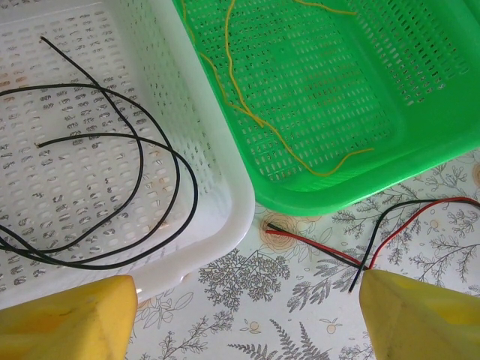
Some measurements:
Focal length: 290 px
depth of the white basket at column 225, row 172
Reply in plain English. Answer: Close to 195 mm.
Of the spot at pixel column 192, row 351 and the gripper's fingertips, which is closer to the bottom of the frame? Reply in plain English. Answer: The spot at pixel column 192, row 351 is nearer the bottom of the frame than the gripper's fingertips.
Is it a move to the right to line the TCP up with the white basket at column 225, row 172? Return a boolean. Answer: false
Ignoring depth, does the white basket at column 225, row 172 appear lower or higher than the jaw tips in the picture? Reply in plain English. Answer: In the picture, the white basket at column 225, row 172 appears higher than the jaw tips.
